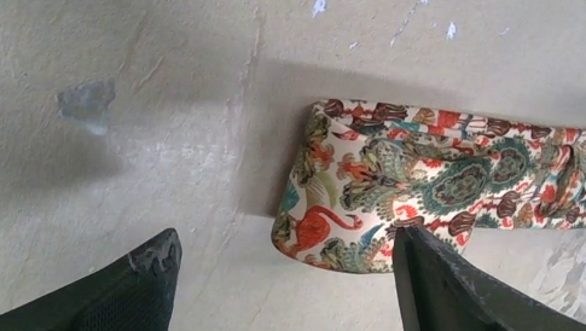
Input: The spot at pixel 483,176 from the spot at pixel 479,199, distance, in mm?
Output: 10 mm
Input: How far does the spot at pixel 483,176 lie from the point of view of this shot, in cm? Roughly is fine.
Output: 20 cm
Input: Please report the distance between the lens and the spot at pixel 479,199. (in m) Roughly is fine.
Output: 0.21 m
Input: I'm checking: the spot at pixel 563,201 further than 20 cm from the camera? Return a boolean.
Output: true
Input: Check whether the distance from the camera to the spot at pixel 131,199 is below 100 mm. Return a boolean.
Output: false
